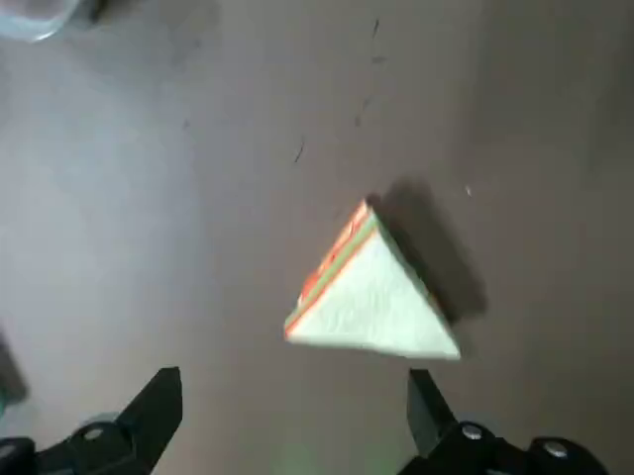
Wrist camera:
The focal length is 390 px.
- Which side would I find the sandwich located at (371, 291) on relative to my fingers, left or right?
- Hmm, right.
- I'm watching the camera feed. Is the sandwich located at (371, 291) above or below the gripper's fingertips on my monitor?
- In the shot, the sandwich located at (371, 291) is above the gripper's fingertips.
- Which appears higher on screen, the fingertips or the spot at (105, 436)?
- The fingertips are higher in the image.
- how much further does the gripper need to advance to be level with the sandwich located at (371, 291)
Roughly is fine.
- About 13 cm, forward only.
